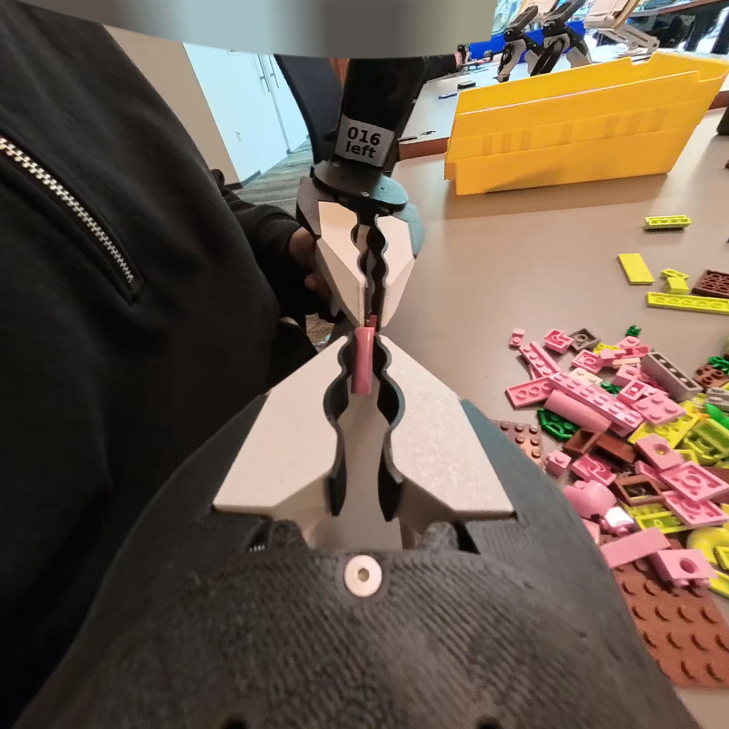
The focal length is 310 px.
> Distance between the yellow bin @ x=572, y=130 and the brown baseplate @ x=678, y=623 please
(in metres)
0.492 m
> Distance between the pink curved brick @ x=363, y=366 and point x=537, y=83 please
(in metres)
0.639 m
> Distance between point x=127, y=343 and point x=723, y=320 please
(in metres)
0.389 m
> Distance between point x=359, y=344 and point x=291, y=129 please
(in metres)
5.693 m
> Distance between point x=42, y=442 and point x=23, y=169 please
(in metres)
0.111 m
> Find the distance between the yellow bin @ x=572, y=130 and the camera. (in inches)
15.0 in
